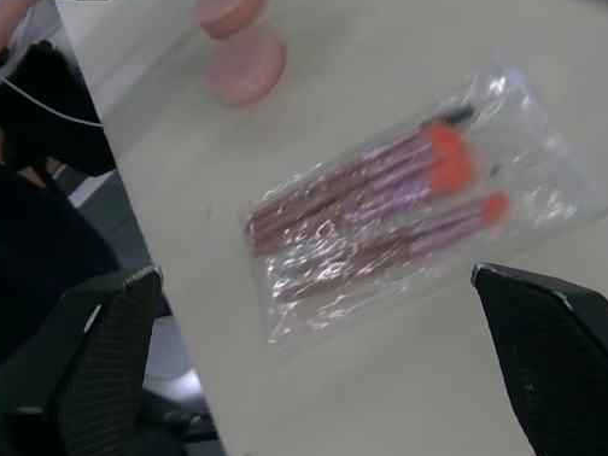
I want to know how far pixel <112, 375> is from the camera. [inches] 2.9
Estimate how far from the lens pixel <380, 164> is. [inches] 9.3
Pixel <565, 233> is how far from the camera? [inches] 7.2
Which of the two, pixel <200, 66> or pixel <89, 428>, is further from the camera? pixel <200, 66>
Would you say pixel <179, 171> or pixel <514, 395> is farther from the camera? pixel <179, 171>
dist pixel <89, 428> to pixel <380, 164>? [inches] 7.7
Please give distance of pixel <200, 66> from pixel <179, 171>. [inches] 4.0
